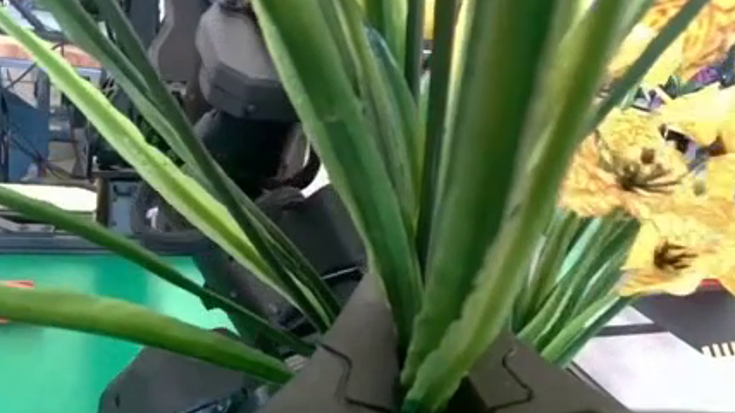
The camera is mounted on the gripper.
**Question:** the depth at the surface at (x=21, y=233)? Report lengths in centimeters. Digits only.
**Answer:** 53.9

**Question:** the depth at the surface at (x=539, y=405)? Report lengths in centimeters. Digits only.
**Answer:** 6.0

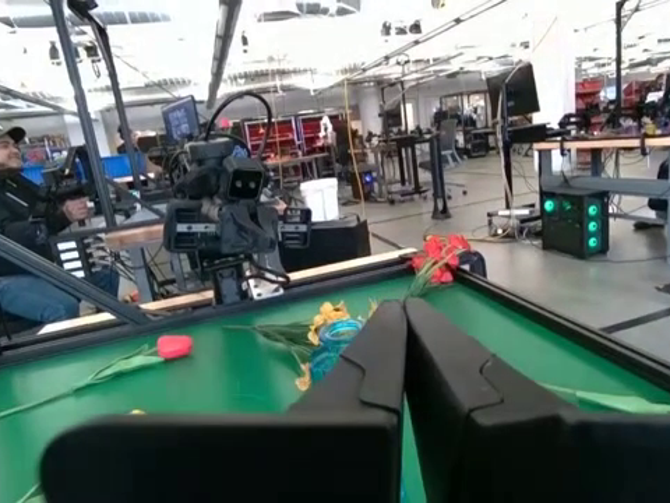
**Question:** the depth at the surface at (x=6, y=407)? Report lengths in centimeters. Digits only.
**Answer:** 56.0

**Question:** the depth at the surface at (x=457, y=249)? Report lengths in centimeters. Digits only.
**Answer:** 73.6

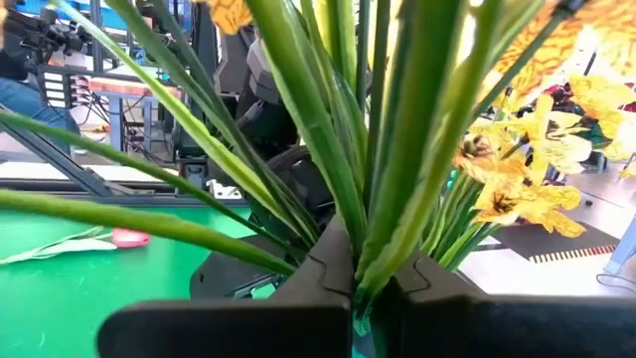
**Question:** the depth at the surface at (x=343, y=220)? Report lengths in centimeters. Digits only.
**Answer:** 9.4

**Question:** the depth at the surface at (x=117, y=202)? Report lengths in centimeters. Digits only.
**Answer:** 54.6

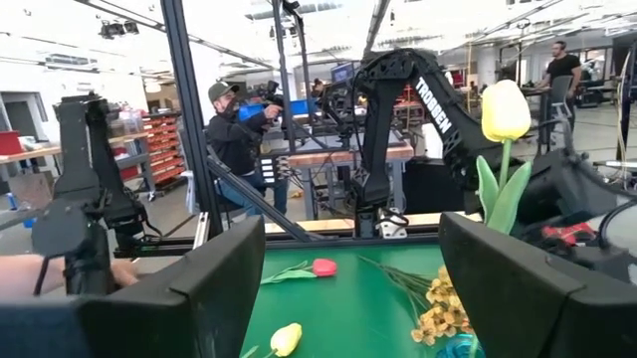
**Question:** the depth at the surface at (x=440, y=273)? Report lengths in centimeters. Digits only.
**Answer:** 47.3

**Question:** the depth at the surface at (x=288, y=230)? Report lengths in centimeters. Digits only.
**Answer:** 76.0

